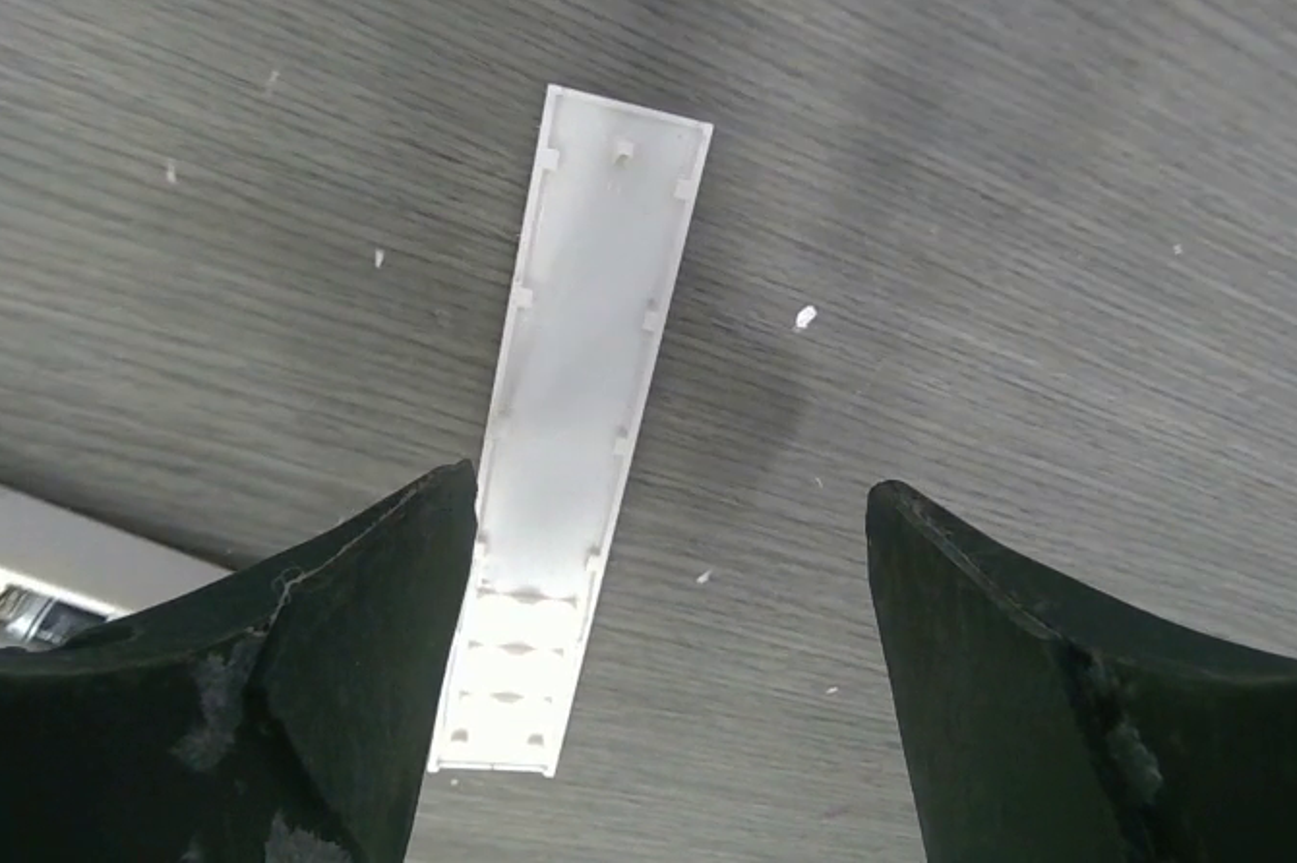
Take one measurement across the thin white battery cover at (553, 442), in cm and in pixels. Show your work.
True size ≈ 3.0 cm
Edge pixels: (487, 427), (632, 462)
Size in the image = √((632 - 487)² + (462 - 427)²) = 149 px
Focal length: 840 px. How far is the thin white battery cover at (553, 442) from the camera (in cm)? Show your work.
Distance = focal length × true size / size in the image = 840 × 3.0 / 149 = 16.9 cm
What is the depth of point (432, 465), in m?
0.165
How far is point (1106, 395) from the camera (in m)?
0.186
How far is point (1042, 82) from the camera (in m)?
0.157
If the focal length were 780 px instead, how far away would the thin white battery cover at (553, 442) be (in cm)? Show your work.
Distance = focal length × true size / size in the image = 780 × 3.0 / 149 = 15.7 cm
